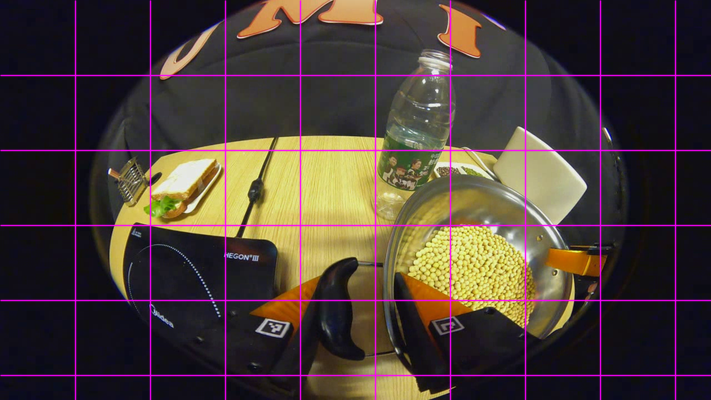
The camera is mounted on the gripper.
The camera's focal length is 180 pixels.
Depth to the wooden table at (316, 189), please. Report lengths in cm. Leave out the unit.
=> 26.6
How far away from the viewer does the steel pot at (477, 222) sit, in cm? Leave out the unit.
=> 20.3
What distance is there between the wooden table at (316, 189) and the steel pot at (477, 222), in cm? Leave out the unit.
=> 24.5
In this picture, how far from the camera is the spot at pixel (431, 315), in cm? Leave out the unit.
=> 7.1
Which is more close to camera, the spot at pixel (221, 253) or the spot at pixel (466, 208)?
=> spot at pixel (221, 253)
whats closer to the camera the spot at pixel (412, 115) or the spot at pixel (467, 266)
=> spot at pixel (412, 115)
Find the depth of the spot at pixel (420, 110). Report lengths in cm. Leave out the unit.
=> 12.5
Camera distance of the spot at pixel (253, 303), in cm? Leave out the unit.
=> 9.8
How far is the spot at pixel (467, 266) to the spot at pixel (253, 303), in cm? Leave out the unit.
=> 21.8
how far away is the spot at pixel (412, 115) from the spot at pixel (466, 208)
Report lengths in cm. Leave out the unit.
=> 14.5
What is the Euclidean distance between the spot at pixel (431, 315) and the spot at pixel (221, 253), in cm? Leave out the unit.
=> 17.6
